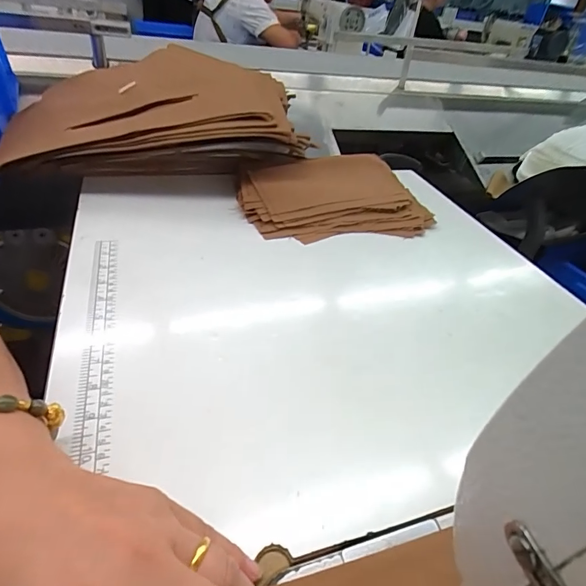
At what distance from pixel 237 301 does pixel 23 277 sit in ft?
1.495

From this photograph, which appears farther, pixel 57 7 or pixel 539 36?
pixel 539 36

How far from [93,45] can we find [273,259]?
618 millimetres

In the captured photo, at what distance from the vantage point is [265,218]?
1.612 ft

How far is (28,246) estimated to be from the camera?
699 mm

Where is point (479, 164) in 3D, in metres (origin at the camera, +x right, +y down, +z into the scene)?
(0.450, -0.312, 0.945)

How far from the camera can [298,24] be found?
6.795ft

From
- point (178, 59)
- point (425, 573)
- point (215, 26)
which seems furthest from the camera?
point (215, 26)

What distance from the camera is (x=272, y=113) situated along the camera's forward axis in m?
0.510

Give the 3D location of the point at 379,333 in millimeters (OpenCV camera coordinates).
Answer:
(119, 56, 538)

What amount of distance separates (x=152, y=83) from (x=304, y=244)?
1.474ft

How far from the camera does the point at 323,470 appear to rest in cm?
54.9

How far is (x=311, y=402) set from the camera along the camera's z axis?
1.844ft

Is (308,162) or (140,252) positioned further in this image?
(308,162)

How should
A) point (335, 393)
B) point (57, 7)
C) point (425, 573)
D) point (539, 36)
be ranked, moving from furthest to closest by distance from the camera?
1. point (539, 36)
2. point (57, 7)
3. point (335, 393)
4. point (425, 573)

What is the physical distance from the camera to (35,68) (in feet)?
2.482

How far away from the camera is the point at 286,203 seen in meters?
0.502

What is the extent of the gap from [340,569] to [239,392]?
0.356 meters

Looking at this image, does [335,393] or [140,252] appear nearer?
[140,252]

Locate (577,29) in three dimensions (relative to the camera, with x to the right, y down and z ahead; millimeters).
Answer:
(1547, -1431, 2125)

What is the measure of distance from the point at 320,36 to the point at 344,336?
165.9 cm

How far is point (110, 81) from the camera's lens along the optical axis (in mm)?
587

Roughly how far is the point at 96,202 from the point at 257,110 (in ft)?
0.766
